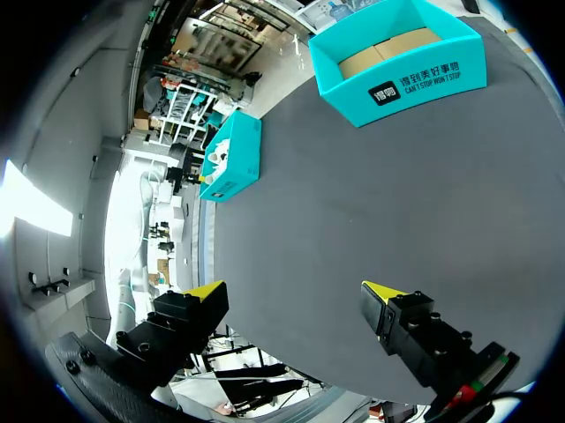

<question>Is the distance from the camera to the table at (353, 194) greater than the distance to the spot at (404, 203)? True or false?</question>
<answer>True.</answer>
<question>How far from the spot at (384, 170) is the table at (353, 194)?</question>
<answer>0.09 m</answer>
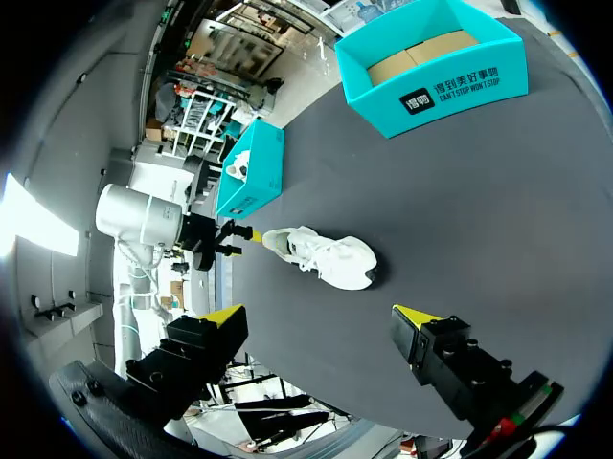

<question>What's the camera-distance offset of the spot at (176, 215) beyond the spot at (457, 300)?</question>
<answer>Just about 0.05 m.</answer>
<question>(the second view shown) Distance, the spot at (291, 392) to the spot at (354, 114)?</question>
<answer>Approximately 2.43 m.</answer>
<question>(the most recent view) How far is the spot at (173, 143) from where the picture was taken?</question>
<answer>3.67 m from the camera.</answer>
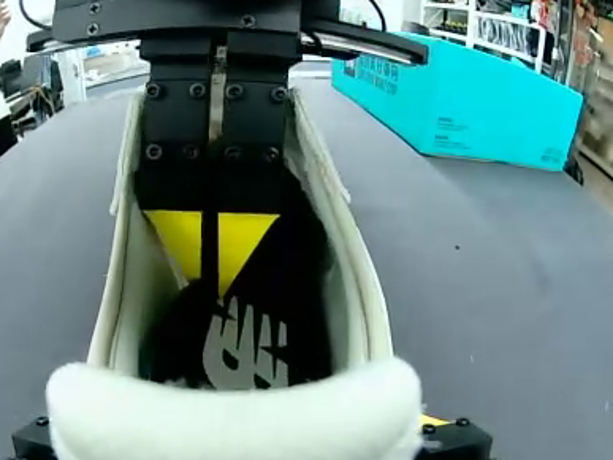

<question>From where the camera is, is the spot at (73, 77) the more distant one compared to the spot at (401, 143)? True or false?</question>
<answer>True.</answer>
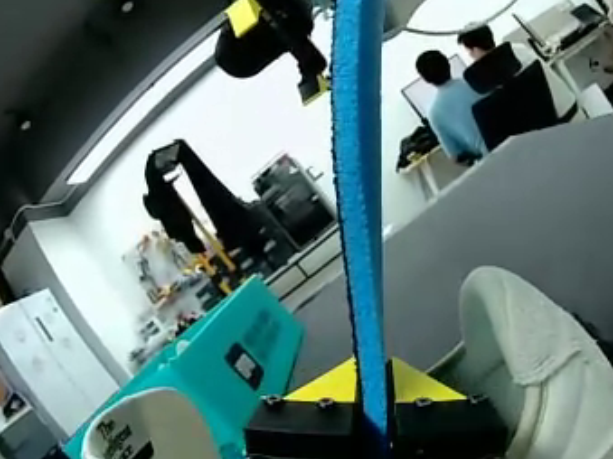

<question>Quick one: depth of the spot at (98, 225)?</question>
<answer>Depth: 3.46 m.</answer>
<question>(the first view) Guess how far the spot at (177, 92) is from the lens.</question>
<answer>Approximately 2.28 m.</answer>
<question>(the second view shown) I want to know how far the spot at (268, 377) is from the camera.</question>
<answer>It's 1.64 m away.</answer>
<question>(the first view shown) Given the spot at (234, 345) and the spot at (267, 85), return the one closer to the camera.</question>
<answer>The spot at (234, 345) sits closer.</answer>
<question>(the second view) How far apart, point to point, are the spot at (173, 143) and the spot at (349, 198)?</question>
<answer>5.39 m or so.</answer>
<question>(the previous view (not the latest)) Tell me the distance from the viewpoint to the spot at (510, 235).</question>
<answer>0.26 m from the camera.</answer>
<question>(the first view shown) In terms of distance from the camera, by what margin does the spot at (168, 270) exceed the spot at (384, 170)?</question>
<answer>I'd say 3.27 m.</answer>
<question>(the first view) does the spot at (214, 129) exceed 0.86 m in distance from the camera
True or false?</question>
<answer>True.</answer>
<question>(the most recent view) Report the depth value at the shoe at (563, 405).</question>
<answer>I'd say 0.08 m.</answer>
